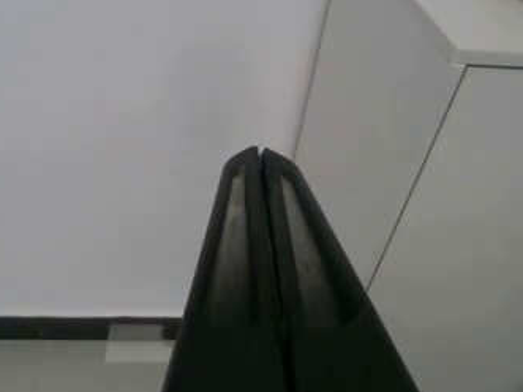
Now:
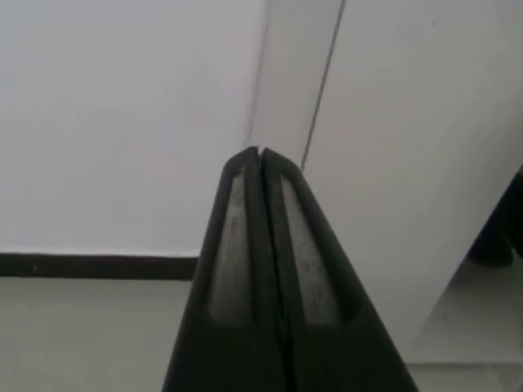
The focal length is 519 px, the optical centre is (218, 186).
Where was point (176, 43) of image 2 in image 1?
[204, 98]
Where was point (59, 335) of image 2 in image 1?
out of view
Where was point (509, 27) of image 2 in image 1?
out of view
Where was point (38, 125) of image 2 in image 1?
[44, 187]
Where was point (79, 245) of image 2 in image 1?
[90, 309]
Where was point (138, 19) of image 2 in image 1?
[160, 73]
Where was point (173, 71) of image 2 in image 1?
[199, 129]
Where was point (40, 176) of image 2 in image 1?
[46, 239]
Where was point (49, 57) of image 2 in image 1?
[57, 115]
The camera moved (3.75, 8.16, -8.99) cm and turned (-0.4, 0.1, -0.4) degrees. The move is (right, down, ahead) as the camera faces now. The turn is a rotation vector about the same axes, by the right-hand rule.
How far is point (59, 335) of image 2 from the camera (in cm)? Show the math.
Same point in image 1: out of view, so can't triangulate
Depth by eye ~ 86.5 cm
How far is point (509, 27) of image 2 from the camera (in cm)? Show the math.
Same point in image 1: out of view, so can't triangulate
Depth by eye ~ 39.0 cm
